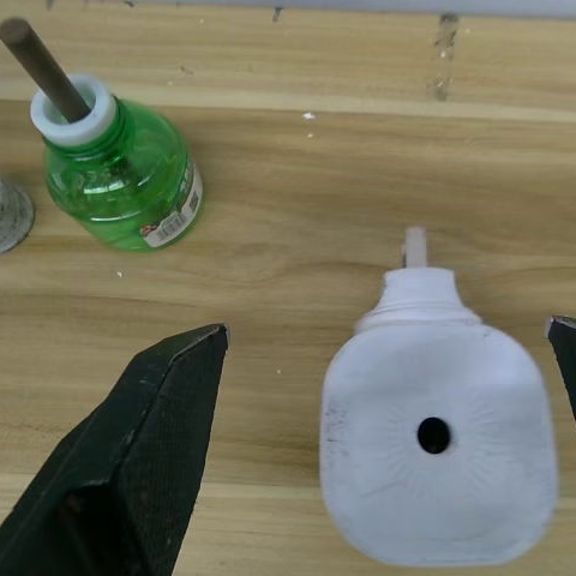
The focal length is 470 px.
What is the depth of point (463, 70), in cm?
19.7
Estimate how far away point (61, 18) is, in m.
0.20
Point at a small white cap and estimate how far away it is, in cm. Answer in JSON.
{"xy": [49, 120], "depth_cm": 11.8}
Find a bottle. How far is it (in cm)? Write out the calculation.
Position in the image: (121, 171)
Edge pixels: (33, 97), (190, 227)
Size in pixels = √((190 - 33)² + (227 - 97)²) = 204 px
Real size ≈ 5.9 cm
Depth = focal length × real size / size in pixels = 470 × 5.9 / 204 = 13.6 cm
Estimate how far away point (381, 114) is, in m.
0.19
